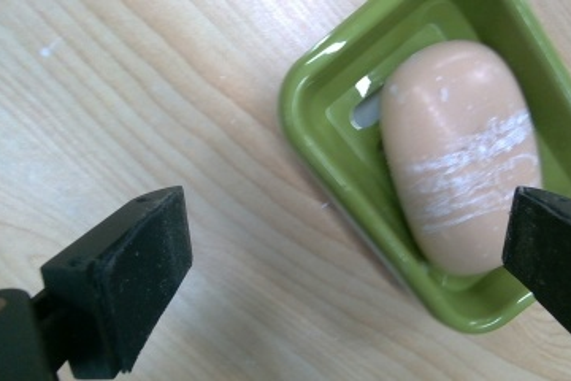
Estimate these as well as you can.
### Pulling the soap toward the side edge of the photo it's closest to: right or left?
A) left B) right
B) right

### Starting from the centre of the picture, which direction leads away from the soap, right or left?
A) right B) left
B) left

